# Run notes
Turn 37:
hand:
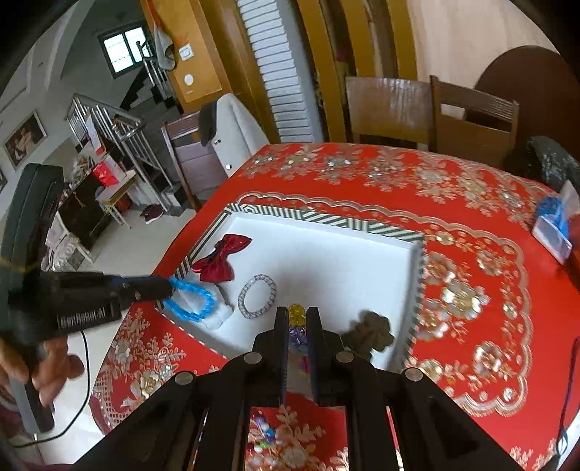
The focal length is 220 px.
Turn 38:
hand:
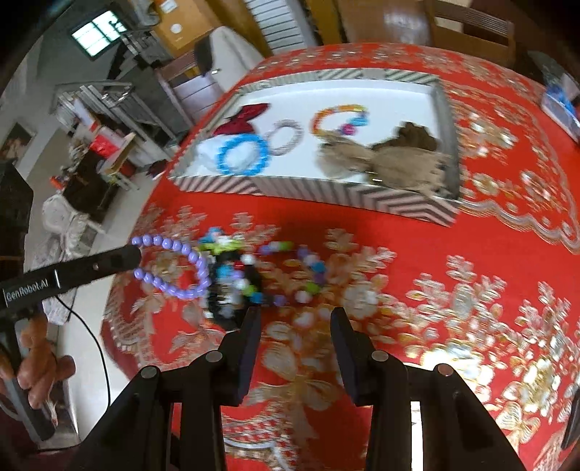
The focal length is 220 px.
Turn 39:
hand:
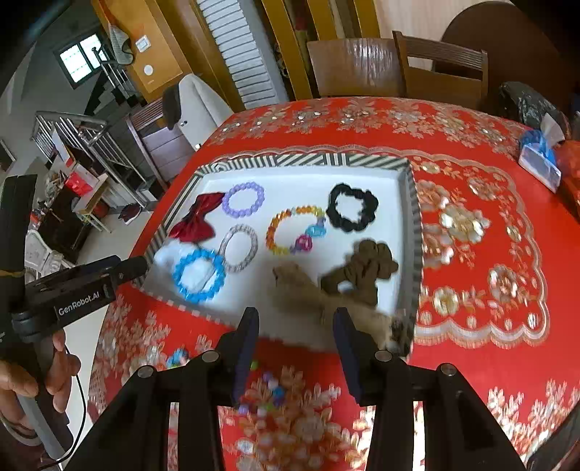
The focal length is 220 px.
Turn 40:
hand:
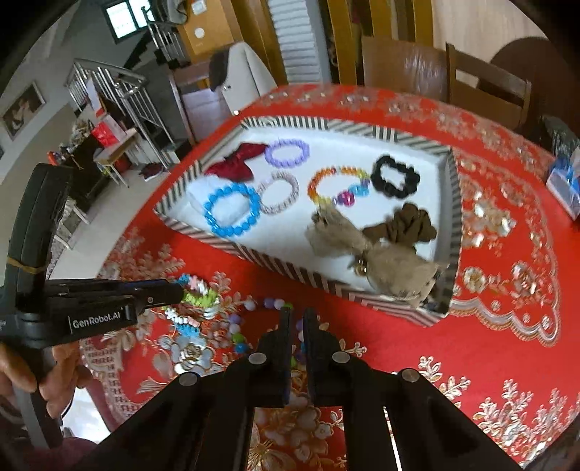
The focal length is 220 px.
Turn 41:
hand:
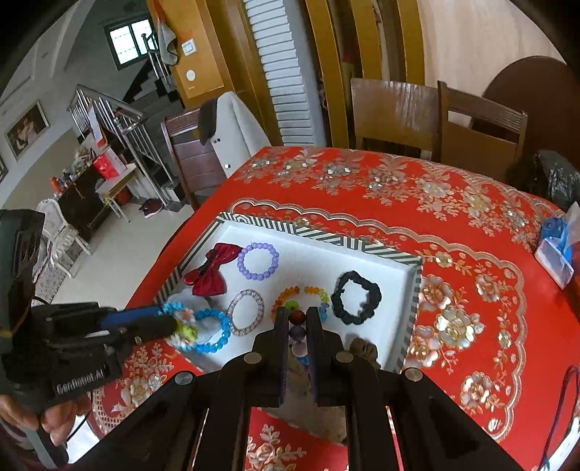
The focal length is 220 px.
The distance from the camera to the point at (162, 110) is 87 inches.
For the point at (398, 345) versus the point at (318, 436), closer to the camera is the point at (318, 436).
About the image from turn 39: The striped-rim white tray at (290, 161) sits 11 inches from the camera.
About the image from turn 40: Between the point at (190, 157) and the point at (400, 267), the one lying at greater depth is the point at (190, 157).
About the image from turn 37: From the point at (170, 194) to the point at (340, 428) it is 90 inches.
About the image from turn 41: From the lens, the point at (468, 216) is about 12 inches away.
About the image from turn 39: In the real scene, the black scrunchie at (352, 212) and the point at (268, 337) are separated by 6 inches, point to point.
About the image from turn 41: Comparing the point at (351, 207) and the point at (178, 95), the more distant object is the point at (178, 95).
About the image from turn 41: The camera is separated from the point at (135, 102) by 78 inches.
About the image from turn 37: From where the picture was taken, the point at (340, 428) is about 7 inches away.
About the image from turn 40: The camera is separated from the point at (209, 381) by 3 inches.
